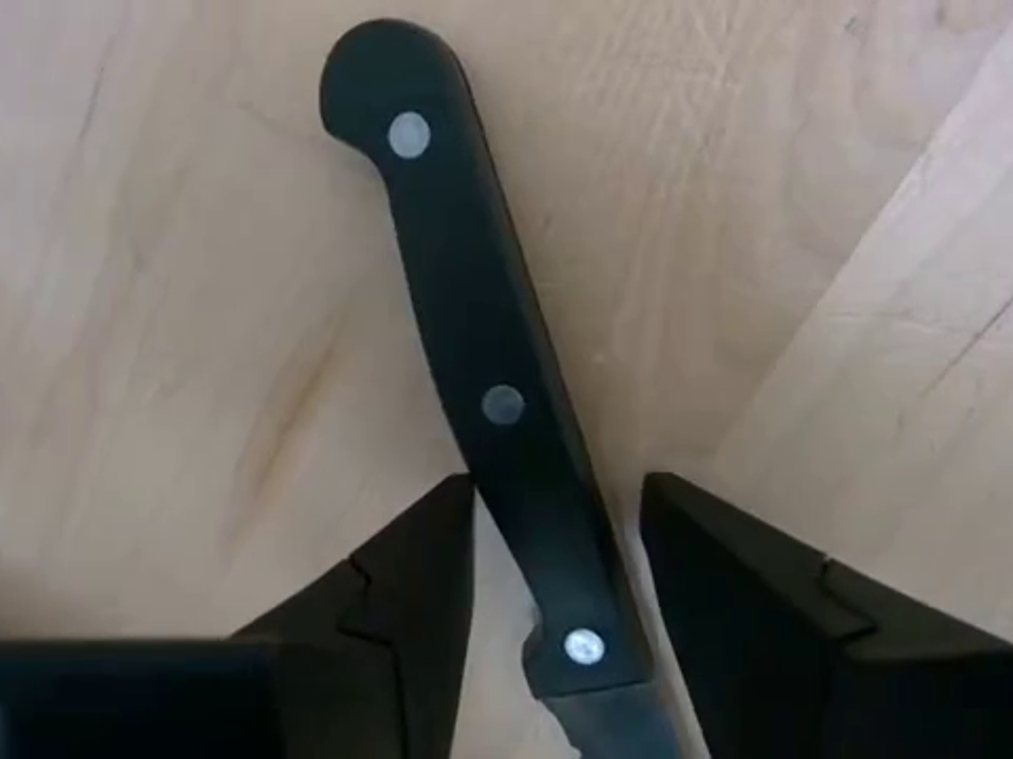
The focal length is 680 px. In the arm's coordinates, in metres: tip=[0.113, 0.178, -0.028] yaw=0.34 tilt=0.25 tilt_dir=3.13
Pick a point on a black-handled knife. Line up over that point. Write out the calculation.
Black-handled knife: at (397, 108)
Going straight down, the gripper lands at: (558, 500)
Error right in the picture ≈ -0.015 m
Error up in the picture ≈ 0.056 m
Picture right, in the arm's axes = (cos(yaw), sin(yaw)) = (cos(0.34), sin(0.34)) = (0.943, 0.333)
Picture up, in the arm's axes = (-sin(yaw), cos(yaw)) = (-0.333, 0.943)
Move = error right × picture right + error up × picture up = -0.015 × (0.943, 0.333) + 0.056 × (-0.333, 0.943) = (-0.033, 0.048) m
Target = tip + move = (0.113, 0.178) + (-0.033, 0.048) = (0.080, 0.226) m
Distance to move = √((-0.033)² + 0.048²) = 0.058 m
Lined up already (within 0.02 m)? 0.058 ≥ 0.02, so no
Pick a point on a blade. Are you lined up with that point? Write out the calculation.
Blade: at (613, 719)
Going straight down, the gripper lands at: (558, 500)
Error right in the picture ≈ 0.011 m
Error up in the picture ≈ -0.019 m
Picture right, in the arm's axes = (cos(yaw), sin(yaw)) = (cos(0.34), sin(0.34)) = (0.943, 0.333)
Picture up, in the arm's axes = (-sin(yaw), cos(yaw)) = (-0.333, 0.943)
Move = error right × picture right + error up × picture up = 0.011 × (0.943, 0.333) + (-0.019) × (-0.333, 0.943) = (0.017, -0.014) m
Target = tip + move = (0.113, 0.178) + (0.017, -0.014) = (0.130, 0.164) m
Distance to move = √(0.017² + (-0.014)²) = 0.022 m
Lined up (within 0.02 m)? 0.022 ≥ 0.02, so no
